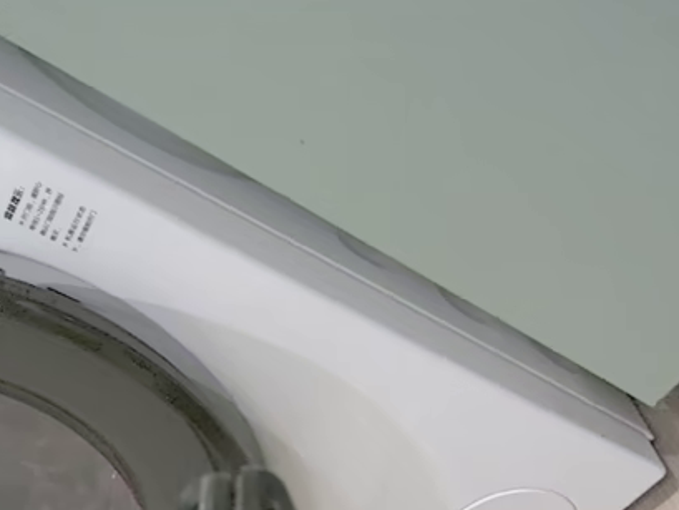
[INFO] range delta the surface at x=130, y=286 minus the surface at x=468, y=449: -10.7 centimetres
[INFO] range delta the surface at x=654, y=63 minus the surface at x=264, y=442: -7.5 centimetres
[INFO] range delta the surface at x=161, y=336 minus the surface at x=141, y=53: 7.3 centimetres
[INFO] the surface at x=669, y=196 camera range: 51.5 centimetres
